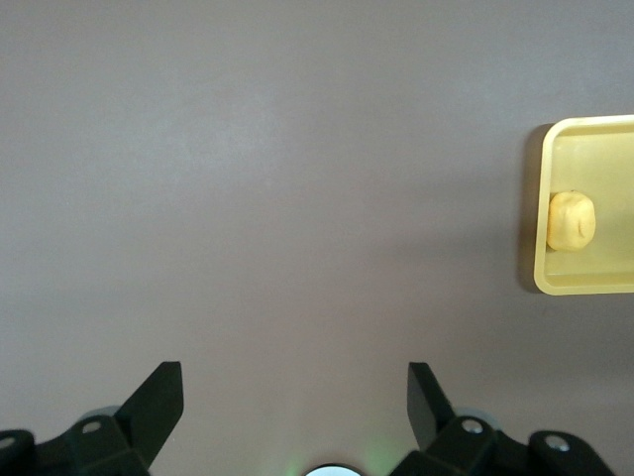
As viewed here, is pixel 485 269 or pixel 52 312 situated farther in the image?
pixel 52 312

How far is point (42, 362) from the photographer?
2.251ft

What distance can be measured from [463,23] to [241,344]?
0.60 metres

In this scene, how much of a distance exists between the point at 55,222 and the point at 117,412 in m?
0.64

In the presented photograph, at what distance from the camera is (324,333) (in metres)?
0.64

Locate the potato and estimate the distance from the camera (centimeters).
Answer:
(572, 221), 54.5 centimeters

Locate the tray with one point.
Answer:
(586,284)

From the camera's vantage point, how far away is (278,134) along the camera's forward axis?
0.58 metres

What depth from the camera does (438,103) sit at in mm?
561

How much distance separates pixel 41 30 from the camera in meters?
0.57

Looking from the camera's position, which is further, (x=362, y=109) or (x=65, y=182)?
(x=65, y=182)

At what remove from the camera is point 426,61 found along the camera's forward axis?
550mm

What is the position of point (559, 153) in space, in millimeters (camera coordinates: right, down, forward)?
(357, -133, 568)

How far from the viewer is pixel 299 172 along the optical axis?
59.2cm

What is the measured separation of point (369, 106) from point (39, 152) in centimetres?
52.9

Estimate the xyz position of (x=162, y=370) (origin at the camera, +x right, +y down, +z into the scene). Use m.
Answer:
(-0.059, 0.048, 0.142)

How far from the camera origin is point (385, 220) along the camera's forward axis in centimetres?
59.9

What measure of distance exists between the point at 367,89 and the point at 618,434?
70.2 cm

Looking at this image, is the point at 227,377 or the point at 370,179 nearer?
the point at 370,179
